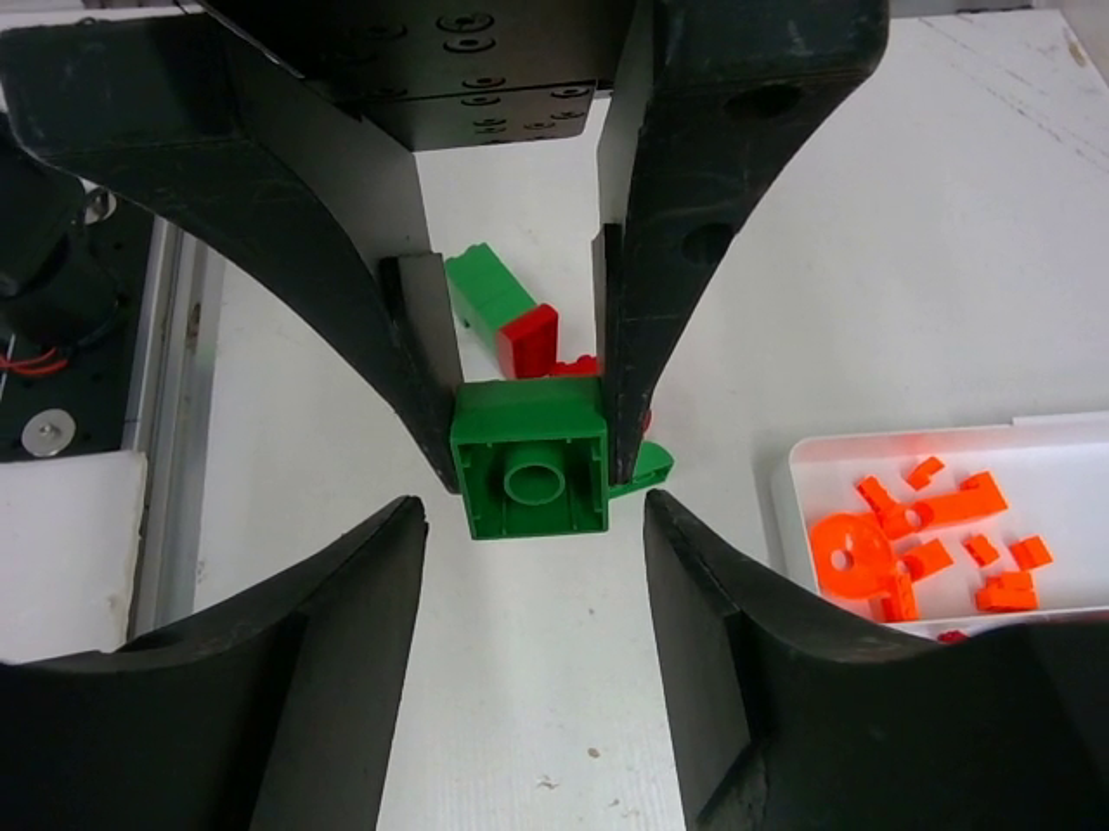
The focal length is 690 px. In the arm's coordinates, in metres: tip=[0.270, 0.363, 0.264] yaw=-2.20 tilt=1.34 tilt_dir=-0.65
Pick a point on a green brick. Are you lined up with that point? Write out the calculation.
Green brick: at (529, 440)
Where the gripper would land if lowered vertically: (532, 535)
Offset right in the image ≈ -0.002 m
Offset up in the image ≈ 0.012 m
Image right, in the arm's axes = (cos(yaw), sin(yaw)) = (cos(-2.20), sin(-2.20)) = (-0.589, -0.808)
Image up, in the arm's axes = (-sin(yaw), cos(yaw)) = (0.808, -0.589)
Move = offset right * image right + offset up * image up = -0.002 * (-0.589, -0.808) + 0.012 * (0.808, -0.589) = (0.011, -0.005) m
New position = tip + move = (0.270, 0.363) + (0.011, -0.005) = (0.281, 0.358) m
Length of the move = sqrt(0.011^2 + (-0.005)^2) = 0.012 m
Lined up (within 0.02 m)? 0.012 < 0.02, so yes
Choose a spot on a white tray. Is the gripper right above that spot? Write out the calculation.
White tray: at (1049, 463)
Where the gripper would land if lowered vertically: (532, 535)
Offset right in the image ≈ 0.315 m
Offset up in the image ≈ 0.108 m
Image right, in the arm's axes = (cos(yaw), sin(yaw)) = (cos(-2.20), sin(-2.20)) = (-0.589, -0.808)
Image up, in the arm's axes = (-sin(yaw), cos(yaw)) = (0.808, -0.589)
Move = offset right * image right + offset up * image up = 0.315 * (-0.589, -0.808) + 0.108 * (0.808, -0.589) = (-0.098, -0.318) m
New position = tip + move = (0.270, 0.363) + (-0.098, -0.318) = (0.172, 0.045) m
Length of the move = sqrt((-0.098)^2 + (-0.318)^2) = 0.333 m
Lined up (within 0.02 m)? 0.333 >= 0.02, so no
